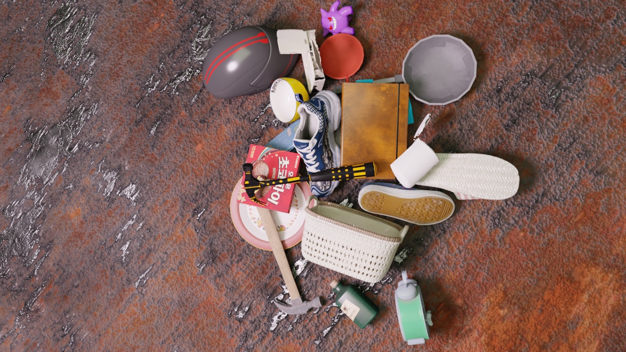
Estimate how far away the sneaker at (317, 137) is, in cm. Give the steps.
Edge pixels: (320, 91), (319, 197)
Actual span parallel to the image plane ≈ 26.1 cm
Span in the image = √((320 − 319)² + (197 − 91)²) = 106 px
Focal length ≈ 450 px
Depth = focal length × actual span ÷ span in the image = 450 × 26.1 ÷ 106 = 110.8 cm
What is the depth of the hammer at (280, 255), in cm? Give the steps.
Edge pixels: (257, 206), (315, 308)
Actual span parallel to the image plane ≈ 30.4 cm
Span in the image = √((315 − 257)² + (308 − 206)²) = 117 px
Depth = focal length × actual span ÷ span in the image = 450 × 30.4 ÷ 117 = 116.9 cm
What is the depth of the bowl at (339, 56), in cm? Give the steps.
Edge pixels: (341, 32), (341, 79)
Actual span parallel to the image plane ≈ 12.2 cm
Span in the image = 79 − 32 = 47 px
Depth = focal length × actual span ÷ span in the image = 450 × 12.2 ÷ 47 = 116.8 cm
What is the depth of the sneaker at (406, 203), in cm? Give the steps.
Edge pixels: (357, 196), (453, 212)
Actual span parallel to the image plane ≈ 23.8 cm
Span in the image = √((453 − 357)² + (212 − 196)²) = 97 px
Depth = focal length × actual span ÷ span in the image = 450 × 23.8 ÷ 97 = 110.4 cm
